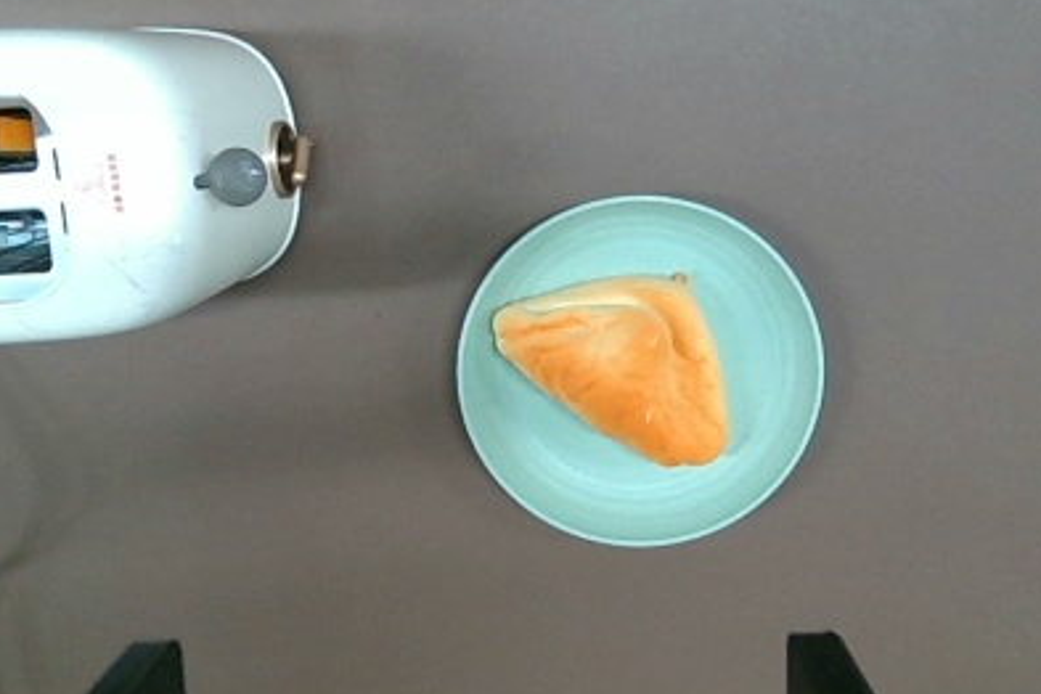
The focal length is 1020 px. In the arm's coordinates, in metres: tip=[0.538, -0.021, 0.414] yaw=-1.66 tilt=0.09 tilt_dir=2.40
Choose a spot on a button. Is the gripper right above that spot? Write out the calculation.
Button: at (239, 176)
Going straight down, the gripper lands at: (584, 227)
Gap right in the picture ≈ -0.136 m
Gap up in the picture ≈ 0.043 m
Picture right, in the arm's axes = (cos(yaw), sin(yaw)) = (cos(-1.66), sin(-1.66)) = (-0.089, -0.996)
Picture up, in the arm's axes = (-sin(yaw), cos(yaw)) = (0.996, -0.089)
Move = gap right × picture right + gap up × picture up = -0.136 × (-0.089, -0.996) + 0.043 × (0.996, -0.089) = (0.055, 0.132) m
New position = tip + move = (0.538, -0.021) + (0.055, 0.132) = (0.593, 0.111) m
Distance to move = √(0.055² + 0.132²) = 0.143 m
Lined up (within 0.02 m)? 0.143 ≥ 0.02, so no
